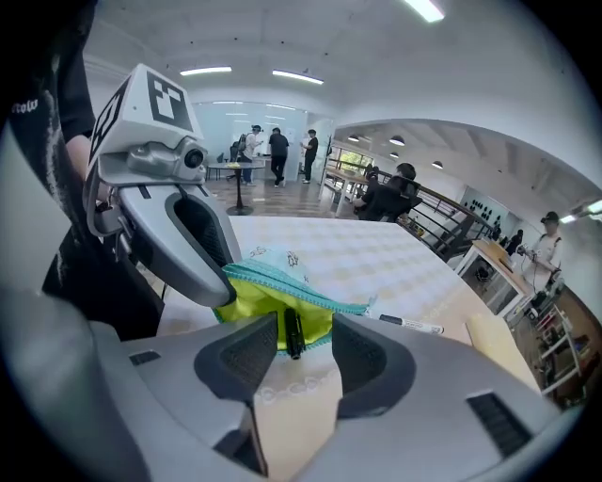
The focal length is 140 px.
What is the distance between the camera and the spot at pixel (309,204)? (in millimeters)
3135 millimeters from the camera.
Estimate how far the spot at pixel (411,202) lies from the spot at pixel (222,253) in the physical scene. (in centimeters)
About 161.7 centimeters apart.
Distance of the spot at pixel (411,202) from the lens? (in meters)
Looks like 1.188 meters.
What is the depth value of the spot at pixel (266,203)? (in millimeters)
2828 millimeters or so.
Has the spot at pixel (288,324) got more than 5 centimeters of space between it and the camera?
Yes
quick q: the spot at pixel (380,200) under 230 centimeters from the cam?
Yes
